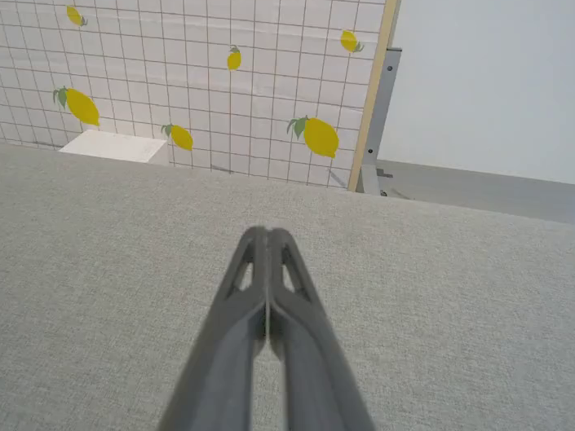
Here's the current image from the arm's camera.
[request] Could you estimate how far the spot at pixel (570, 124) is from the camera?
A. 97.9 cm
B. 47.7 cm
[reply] A.
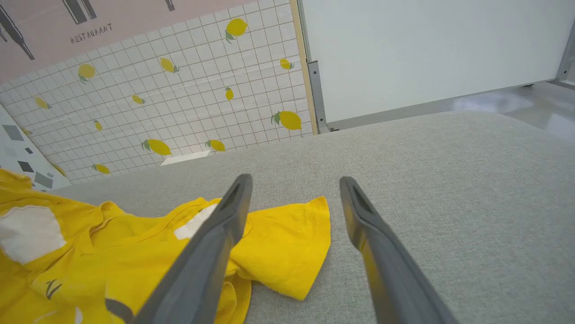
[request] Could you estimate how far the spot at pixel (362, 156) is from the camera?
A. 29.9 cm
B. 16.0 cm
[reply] A.
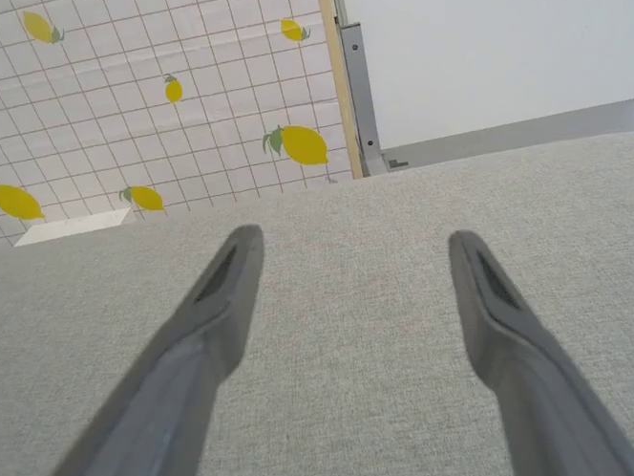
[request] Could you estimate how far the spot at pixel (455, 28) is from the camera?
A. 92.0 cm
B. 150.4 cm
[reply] A.
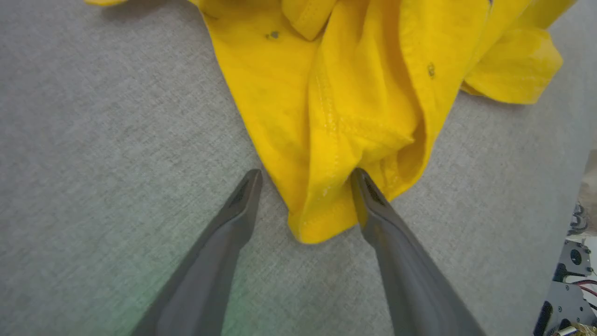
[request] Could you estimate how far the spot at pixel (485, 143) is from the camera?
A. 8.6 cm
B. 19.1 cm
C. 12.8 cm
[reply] C.
